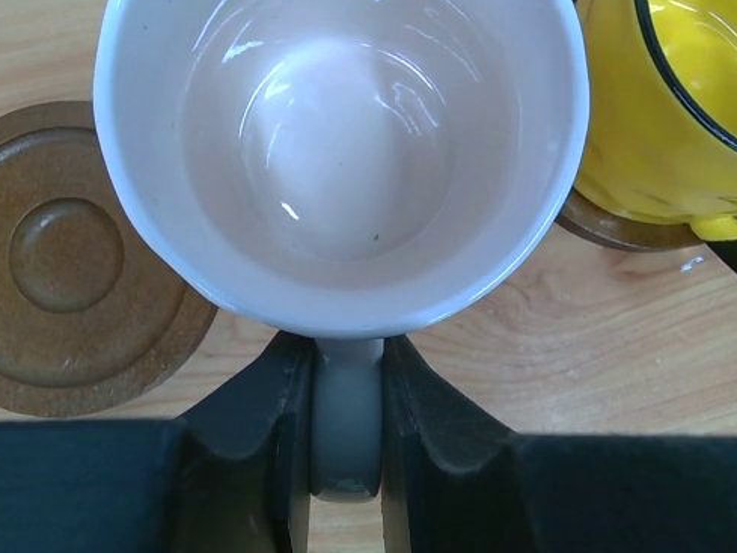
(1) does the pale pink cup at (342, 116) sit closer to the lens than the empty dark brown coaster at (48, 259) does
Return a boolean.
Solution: True
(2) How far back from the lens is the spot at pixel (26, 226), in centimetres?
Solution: Approximately 20.2 centimetres
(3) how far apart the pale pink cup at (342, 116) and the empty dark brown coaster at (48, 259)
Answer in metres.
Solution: Approximately 0.129 metres
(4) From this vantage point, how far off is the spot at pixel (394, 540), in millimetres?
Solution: Approximately 90 millimetres
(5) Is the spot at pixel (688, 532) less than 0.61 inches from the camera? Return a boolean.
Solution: False
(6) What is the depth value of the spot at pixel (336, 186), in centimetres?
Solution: Approximately 13.6 centimetres
